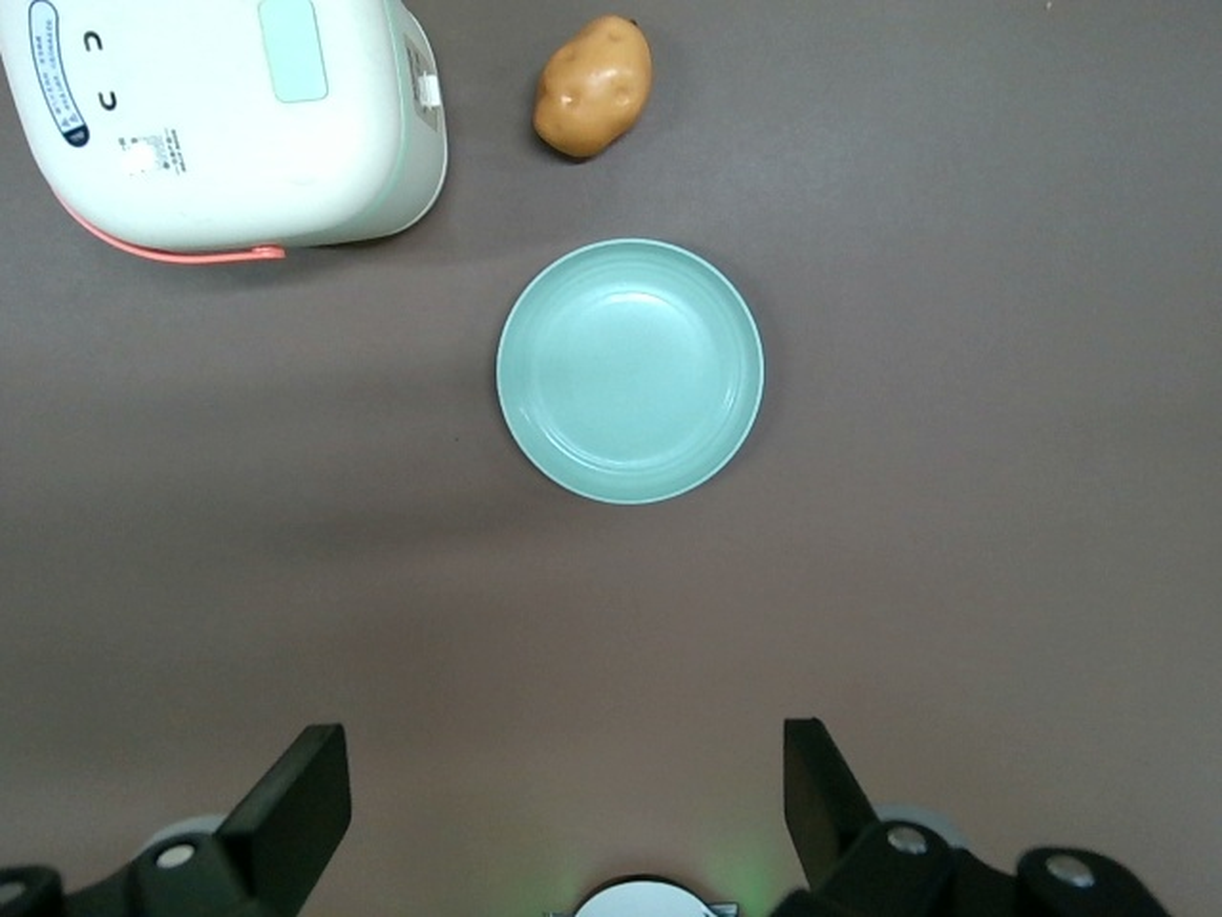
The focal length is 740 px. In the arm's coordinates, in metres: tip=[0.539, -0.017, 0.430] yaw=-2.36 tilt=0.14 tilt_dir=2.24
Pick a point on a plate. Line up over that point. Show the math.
Plate: at (631, 373)
Going straight down, the gripper lands at: (617, 383)
Error right in the picture: about 0.011 m
Error up in the picture: about 0.008 m
Picture right, in the arm's axes = (cos(yaw), sin(yaw)) = (cos(-2.36), sin(-2.36)) = (-0.710, -0.704)
Picture up, in the arm's axes = (-sin(yaw), cos(yaw)) = (0.704, -0.710)
Move = error right * picture right + error up * picture up = 0.011 * (-0.710, -0.704) + 0.008 * (0.704, -0.710) = (-0.002, -0.013) m
Goal = tip + move = (0.539, -0.017) + (-0.002, -0.013) = (0.537, -0.030) m
Distance to move = sqrt((-0.002)^2 + (-0.013)^2) = 0.013 m
Lined up to begin with (within 0.02 m)? 0.013 < 0.02, so yes
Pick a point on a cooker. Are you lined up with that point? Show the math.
Cooker: at (220, 117)
Going straight down, the gripper lands at: (617, 383)
Error right in the picture: about -0.185 m
Error up in the picture: about 0.163 m
Picture right, in the arm's axes = (cos(yaw), sin(yaw)) = (cos(-2.36), sin(-2.36)) = (-0.710, -0.704)
Picture up, in the arm's axes = (-sin(yaw), cos(yaw)) = (0.704, -0.710)
Move = error right * picture right + error up * picture up = -0.185 * (-0.710, -0.704) + 0.163 * (0.704, -0.710) = (0.246, 0.015) m
Goal = tip + move = (0.539, -0.017) + (0.246, 0.015) = (0.785, -0.002) m
Distance to move = sqrt(0.246^2 + 0.015^2) = 0.246 m
Lined up (within 0.02 m)? 0.246 >= 0.02, so no
